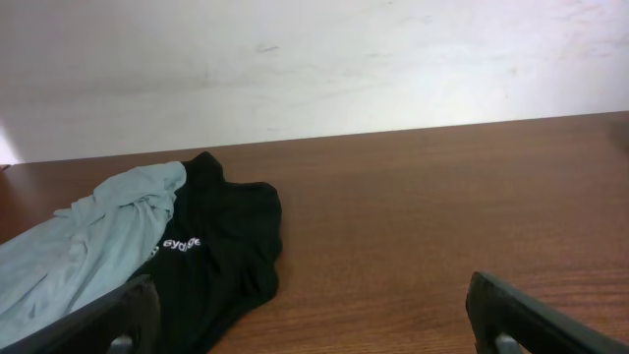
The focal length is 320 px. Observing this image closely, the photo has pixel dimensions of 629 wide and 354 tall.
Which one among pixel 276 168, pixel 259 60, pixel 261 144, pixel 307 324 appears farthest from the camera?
pixel 261 144

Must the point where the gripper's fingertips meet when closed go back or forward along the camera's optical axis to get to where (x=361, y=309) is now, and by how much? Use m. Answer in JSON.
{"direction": "forward", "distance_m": 0.191}

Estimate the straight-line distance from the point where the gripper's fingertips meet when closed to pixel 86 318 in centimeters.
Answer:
5.5

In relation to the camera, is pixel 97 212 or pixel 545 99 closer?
pixel 97 212

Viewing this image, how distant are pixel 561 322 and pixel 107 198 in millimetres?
480

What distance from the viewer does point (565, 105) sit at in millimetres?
628

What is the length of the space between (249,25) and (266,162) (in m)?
0.23

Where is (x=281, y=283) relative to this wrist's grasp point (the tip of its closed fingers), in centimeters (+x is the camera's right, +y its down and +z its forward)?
(-3.3, 7.2, 22.3)

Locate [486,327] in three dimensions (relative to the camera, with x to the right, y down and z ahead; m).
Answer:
(0.046, 0.041, 0.086)

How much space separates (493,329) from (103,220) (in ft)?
1.36

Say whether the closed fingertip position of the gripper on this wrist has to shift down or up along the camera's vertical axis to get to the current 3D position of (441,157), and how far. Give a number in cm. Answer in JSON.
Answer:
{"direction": "up", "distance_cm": 6.5}

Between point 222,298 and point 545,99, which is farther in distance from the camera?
point 545,99

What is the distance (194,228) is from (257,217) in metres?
0.07

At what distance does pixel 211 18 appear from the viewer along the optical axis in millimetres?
523

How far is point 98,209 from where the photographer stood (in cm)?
39.3

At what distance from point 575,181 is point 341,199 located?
32.2 centimetres

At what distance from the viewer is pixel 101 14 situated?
0.52m

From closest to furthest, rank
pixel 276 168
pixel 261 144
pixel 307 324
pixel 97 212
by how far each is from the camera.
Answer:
1. pixel 307 324
2. pixel 97 212
3. pixel 276 168
4. pixel 261 144

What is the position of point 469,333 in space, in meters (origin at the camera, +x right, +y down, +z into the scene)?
(0.126, 0.128, 0.259)

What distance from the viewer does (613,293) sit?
0.923 ft

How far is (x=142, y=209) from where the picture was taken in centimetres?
38.0

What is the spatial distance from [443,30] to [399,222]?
36.8 cm

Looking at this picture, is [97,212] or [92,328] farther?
[97,212]

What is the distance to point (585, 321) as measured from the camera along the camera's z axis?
0.856 feet

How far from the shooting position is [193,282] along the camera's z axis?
1.011ft

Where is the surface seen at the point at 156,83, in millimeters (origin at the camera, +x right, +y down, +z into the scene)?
(-286, -170, 573)

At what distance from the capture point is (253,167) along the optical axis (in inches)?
20.87
